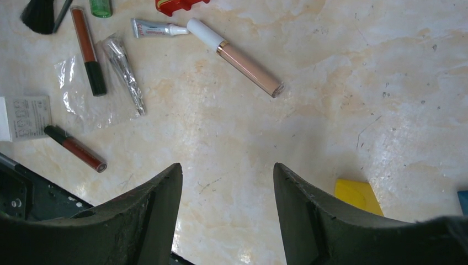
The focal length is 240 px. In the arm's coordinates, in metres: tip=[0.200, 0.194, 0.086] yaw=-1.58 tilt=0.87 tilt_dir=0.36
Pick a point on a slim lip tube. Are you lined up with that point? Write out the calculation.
Slim lip tube: at (249, 67)
Where the gripper would land, going straight down: (260, 151)
Gap right in the image: about -0.007 m
Gap up in the image: about 0.073 m
Image right, in the arm's axes = (cos(yaw), sin(yaw)) = (cos(-1.58), sin(-1.58)) = (-0.009, -1.000)
Image up, in the arm's axes = (-sin(yaw), cos(yaw)) = (1.000, -0.009)
Move = gap right * image right + gap up * image up = -0.007 * (-0.009, -1.000) + 0.073 * (1.000, -0.009) = (0.073, 0.006) m
Target = tip + move = (0.200, 0.194) + (0.073, 0.006) = (0.273, 0.200) m
Distance to move = sqrt(0.073^2 + 0.006^2) = 0.073 m
Lined up (within 0.02 m)? 0.073 >= 0.02, so no
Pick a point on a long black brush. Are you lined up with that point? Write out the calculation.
Long black brush: at (38, 12)
Where the gripper would land, going straight down: (260, 151)
Gap right in the image: about -0.280 m
Gap up in the image: about 0.158 m
Image right, in the arm's axes = (cos(yaw), sin(yaw)) = (cos(-1.58), sin(-1.58)) = (-0.009, -1.000)
Image up, in the arm's axes = (-sin(yaw), cos(yaw)) = (1.000, -0.009)
Move = gap right * image right + gap up * image up = -0.280 * (-0.009, -1.000) + 0.158 * (1.000, -0.009) = (0.161, 0.279) m
Target = tip + move = (0.200, 0.194) + (0.161, 0.279) = (0.361, 0.473) m
Distance to move = sqrt(0.161^2 + 0.279^2) = 0.322 m
Lined up (within 0.02 m)? 0.322 >= 0.02, so no
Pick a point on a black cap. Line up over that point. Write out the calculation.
Black cap: at (91, 65)
Where the gripper would land, going straight down: (260, 151)
Gap right in the image: about -0.197 m
Gap up in the image: about 0.088 m
Image right, in the arm's axes = (cos(yaw), sin(yaw)) = (cos(-1.58), sin(-1.58)) = (-0.009, -1.000)
Image up, in the arm's axes = (-sin(yaw), cos(yaw)) = (1.000, -0.009)
Move = gap right * image right + gap up * image up = -0.197 * (-0.009, -1.000) + 0.088 * (1.000, -0.009) = (0.090, 0.196) m
Target = tip + move = (0.200, 0.194) + (0.090, 0.196) = (0.290, 0.390) m
Distance to move = sqrt(0.090^2 + 0.196^2) = 0.216 m
Lined up before moving (within 0.02 m)? 0.216 >= 0.02, so no
